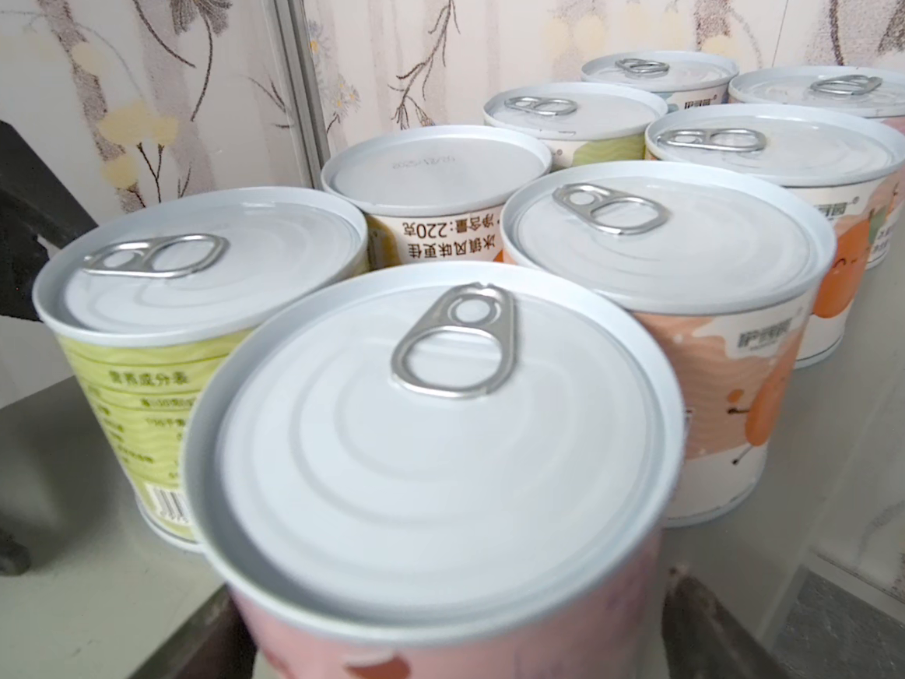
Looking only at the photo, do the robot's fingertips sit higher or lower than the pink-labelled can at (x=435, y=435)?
lower
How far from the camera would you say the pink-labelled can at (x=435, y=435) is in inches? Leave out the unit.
3.1
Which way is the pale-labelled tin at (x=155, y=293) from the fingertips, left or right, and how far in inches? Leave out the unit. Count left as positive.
+2.7
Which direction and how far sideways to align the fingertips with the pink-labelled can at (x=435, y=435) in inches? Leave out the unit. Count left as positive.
+0.1
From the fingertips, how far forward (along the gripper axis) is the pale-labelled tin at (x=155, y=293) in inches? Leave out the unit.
1.9
